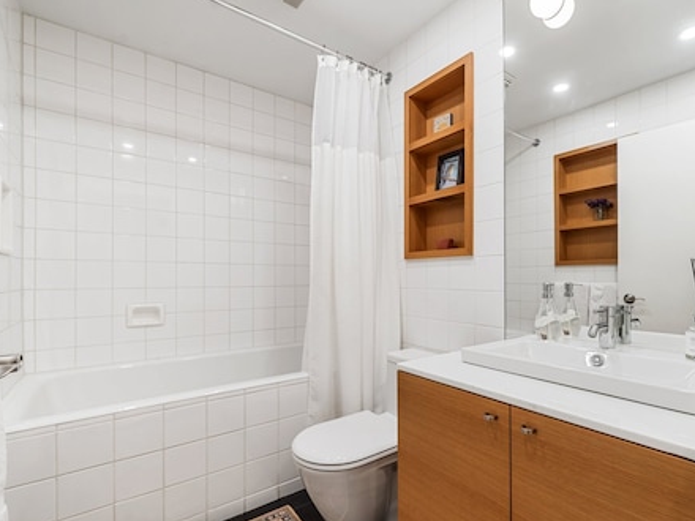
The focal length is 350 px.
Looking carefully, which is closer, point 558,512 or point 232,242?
point 558,512

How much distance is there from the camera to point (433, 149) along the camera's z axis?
1.89 m

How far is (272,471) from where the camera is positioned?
1747mm

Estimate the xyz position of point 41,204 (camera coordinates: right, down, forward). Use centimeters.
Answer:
(-160, -28, 216)

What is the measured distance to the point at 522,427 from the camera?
77 cm

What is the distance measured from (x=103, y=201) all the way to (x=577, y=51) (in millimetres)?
2532

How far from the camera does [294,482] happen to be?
180cm

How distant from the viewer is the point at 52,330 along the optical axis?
7.06ft

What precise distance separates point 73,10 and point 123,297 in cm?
151

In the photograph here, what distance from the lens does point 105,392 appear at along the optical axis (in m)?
2.18

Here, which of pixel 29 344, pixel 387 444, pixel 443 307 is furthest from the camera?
pixel 29 344

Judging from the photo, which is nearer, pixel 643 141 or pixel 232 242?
pixel 643 141

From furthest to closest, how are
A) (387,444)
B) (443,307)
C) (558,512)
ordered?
(443,307), (387,444), (558,512)

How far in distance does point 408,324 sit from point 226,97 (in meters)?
1.99

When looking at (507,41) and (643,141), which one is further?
(507,41)

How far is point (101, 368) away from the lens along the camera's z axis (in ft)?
7.23

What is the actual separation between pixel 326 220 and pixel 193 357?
1349 mm

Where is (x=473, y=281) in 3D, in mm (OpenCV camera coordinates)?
(611, 106, 1588)

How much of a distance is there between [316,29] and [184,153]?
116cm

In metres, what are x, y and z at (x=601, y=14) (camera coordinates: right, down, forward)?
(0.92, -0.88, 1.19)

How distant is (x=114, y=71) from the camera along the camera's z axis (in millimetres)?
2341

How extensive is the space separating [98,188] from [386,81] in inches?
70.6

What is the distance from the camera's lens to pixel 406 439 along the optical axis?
112 cm
